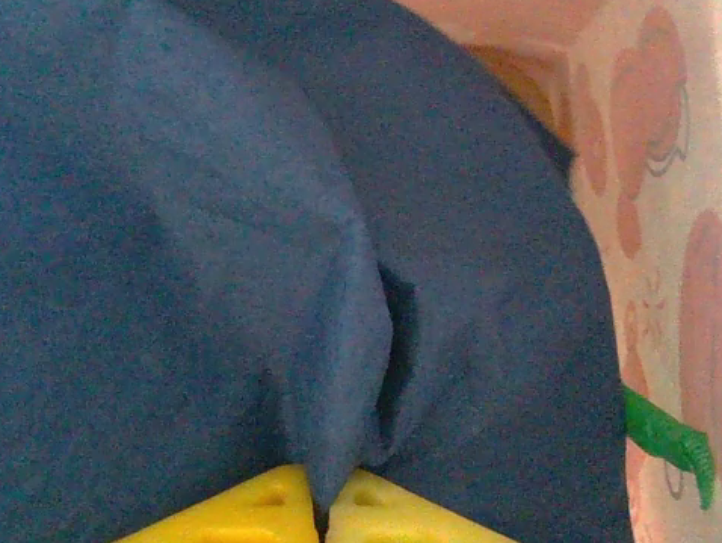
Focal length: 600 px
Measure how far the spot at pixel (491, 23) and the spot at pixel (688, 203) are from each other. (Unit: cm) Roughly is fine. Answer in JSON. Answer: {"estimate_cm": 11}
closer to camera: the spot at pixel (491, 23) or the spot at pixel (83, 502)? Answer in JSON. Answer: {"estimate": "spot at pixel (83, 502)"}
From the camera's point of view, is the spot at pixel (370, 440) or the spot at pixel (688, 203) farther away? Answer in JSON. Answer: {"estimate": "spot at pixel (688, 203)"}
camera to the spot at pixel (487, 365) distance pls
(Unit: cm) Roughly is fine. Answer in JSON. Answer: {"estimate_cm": 10}
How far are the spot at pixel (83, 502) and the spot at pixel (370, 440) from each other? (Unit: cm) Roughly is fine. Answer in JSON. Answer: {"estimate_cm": 5}
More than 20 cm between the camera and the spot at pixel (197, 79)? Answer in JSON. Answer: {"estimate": false}
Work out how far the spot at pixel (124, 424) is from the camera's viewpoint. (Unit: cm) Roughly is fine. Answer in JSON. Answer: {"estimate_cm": 9}
